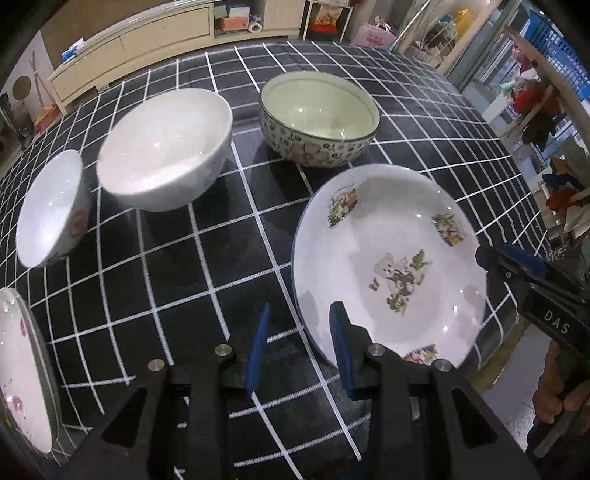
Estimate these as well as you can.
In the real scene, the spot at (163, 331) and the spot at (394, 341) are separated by 18 cm, point to point.
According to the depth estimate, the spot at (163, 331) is 14 cm from the camera.
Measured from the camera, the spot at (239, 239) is 17 cm away.
